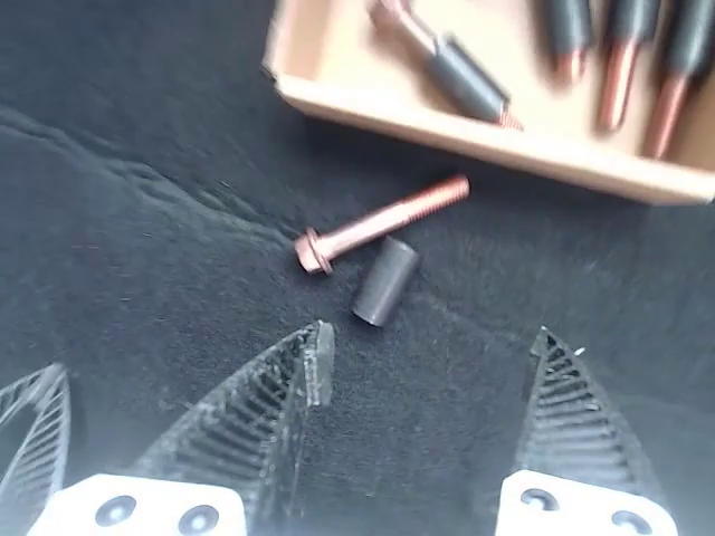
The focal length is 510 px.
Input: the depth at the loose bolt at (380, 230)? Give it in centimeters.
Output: I'd estimate 21.6 centimeters.
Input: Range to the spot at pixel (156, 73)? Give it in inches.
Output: I'd estimate 8.8 inches.
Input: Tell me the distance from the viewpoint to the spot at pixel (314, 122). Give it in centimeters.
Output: It's about 22.0 centimeters away.
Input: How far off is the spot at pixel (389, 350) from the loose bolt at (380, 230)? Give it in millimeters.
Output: approx 56 millimeters
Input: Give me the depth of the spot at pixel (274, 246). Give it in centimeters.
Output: Approximately 22.7 centimeters.
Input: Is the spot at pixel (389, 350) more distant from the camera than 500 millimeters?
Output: No.
